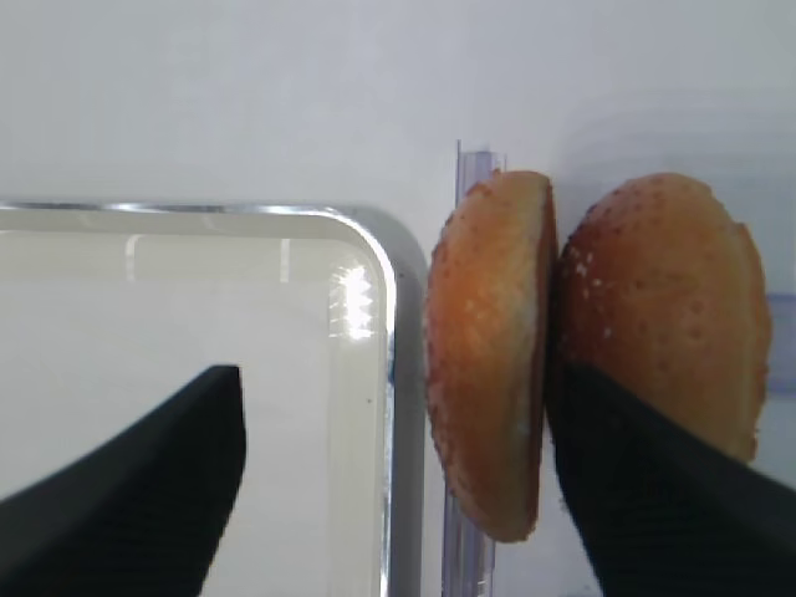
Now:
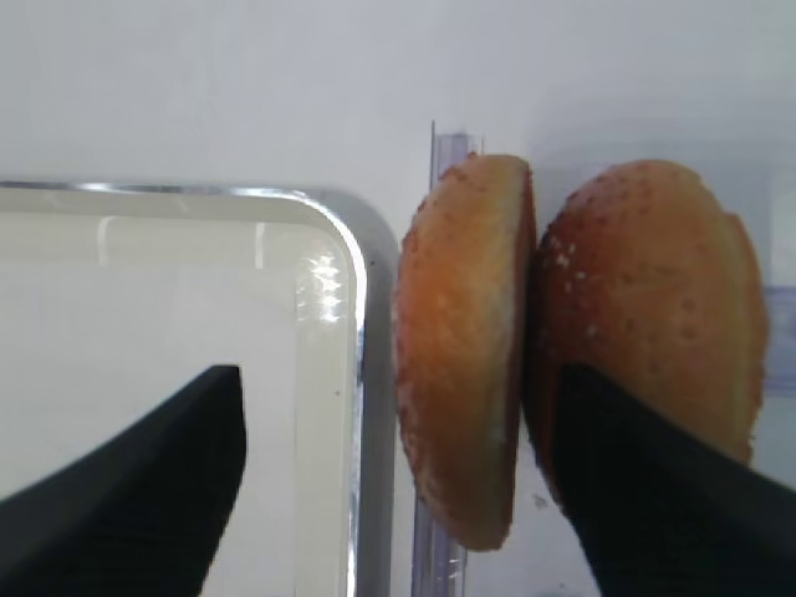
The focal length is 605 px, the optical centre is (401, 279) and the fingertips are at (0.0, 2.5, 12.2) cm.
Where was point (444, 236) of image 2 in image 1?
[471, 247]
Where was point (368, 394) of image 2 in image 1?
[399, 404]
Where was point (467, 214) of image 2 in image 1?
[492, 227]
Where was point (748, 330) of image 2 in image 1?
[752, 330]
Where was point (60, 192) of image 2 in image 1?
[90, 212]
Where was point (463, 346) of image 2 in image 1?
[489, 346]
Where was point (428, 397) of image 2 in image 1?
[457, 394]
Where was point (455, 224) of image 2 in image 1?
[481, 236]
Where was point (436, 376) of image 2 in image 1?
[465, 375]
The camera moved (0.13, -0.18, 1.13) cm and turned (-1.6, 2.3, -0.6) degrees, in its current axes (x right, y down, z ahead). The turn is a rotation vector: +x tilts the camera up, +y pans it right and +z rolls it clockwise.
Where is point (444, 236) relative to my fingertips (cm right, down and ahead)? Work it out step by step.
In image 1: (471, 247)
Lens distortion: small
Corrected for the turn = (471, 247) rotated by (1.6, -2.3, 0.6) degrees = (447, 231)
Parallax in y = 231 − 236 = -5 px, too small to triangulate
Estimated depth ≈ 11.5 cm
Right of the camera = (x − centre x) × depth / focal length = (444 − 401) × 11.5 / 605 = 0.8 cm
Down from the camera = (y − centre y) × depth / focal length = (236 − 279) × 11.5 / 605 = -0.8 cm
Offset = (right, down, depth) − fingertips = (0.8, -0.8, 11.5) − (0.0, 2.5, 12.2) = (0.8, -3.3, -0.7) cm
If I closed now, would that point be between the fingertips? no
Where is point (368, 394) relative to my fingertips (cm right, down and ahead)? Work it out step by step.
In image 1: (399, 404)
Lens distortion: small
Corrected for the turn = (399, 404) rotated by (1.6, -2.3, 0.6) degrees = (374, 386)
Parallax in y = 386 − 394 = -8 px, too small to triangulate
Estimated depth ≈ 21.7 cm
Right of the camera = (x − centre x) × depth / focal length = (368 − 401) × 21.7 / 605 = -1.2 cm
Down from the camera = (y − centre y) × depth / focal length = (394 − 279) × 21.7 / 605 = 4.1 cm
Offset = (right, down, depth) − fingertips = (-1.2, 4.1, 21.7) − (0.0, 2.5, 12.2) = (-1.2, 1.6, 9.5) cm
If I closed now, would that point be between the fingertips? no
